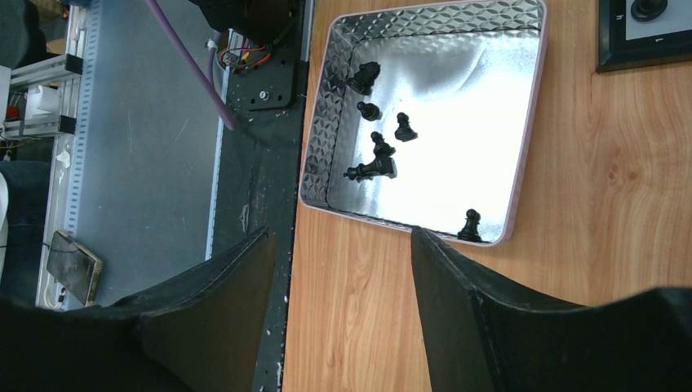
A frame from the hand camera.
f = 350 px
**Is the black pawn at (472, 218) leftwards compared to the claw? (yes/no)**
no

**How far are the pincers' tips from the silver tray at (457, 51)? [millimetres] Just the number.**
229

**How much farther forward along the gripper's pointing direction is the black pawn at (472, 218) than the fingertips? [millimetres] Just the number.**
82

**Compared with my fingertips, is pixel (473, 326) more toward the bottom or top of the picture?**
bottom

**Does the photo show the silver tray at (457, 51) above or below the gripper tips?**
above

